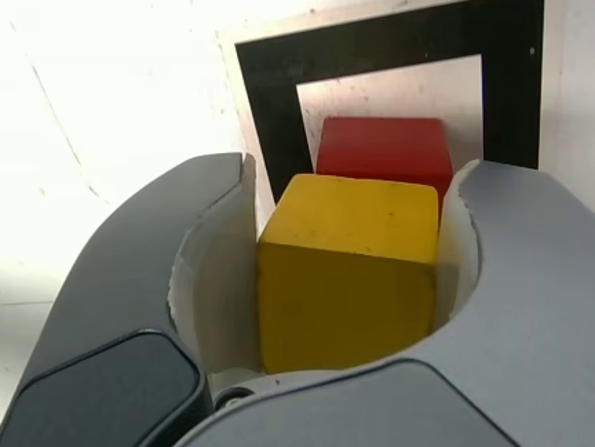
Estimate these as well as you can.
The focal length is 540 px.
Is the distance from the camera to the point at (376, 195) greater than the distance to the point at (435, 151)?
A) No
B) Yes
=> A
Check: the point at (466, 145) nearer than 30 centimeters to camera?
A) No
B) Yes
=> B
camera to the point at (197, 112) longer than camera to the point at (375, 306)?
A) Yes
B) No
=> A
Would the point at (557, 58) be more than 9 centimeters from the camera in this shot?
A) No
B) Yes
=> B
